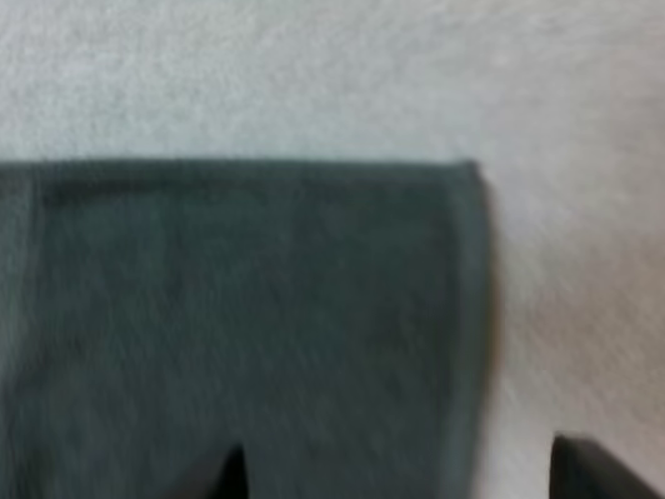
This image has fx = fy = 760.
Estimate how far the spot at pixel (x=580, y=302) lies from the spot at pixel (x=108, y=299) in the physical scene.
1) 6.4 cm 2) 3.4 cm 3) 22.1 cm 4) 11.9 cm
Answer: 3
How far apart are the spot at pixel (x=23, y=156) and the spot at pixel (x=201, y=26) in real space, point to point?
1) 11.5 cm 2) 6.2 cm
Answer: 1
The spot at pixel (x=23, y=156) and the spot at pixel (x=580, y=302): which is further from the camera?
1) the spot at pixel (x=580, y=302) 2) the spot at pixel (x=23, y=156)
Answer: 2
